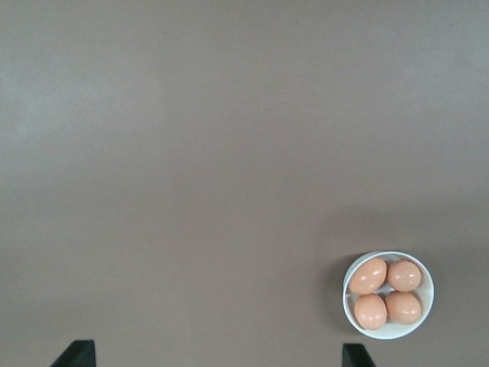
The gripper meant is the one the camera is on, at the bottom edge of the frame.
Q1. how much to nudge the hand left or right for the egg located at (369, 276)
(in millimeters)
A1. right 167 mm

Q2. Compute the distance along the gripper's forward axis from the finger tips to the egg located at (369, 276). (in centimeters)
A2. approximately 36.3 cm

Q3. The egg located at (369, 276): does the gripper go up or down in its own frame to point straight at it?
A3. down

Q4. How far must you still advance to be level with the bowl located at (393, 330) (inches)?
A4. approximately 14.4 in

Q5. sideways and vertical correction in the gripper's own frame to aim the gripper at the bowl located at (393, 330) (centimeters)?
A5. right 20.1 cm, down 15.5 cm

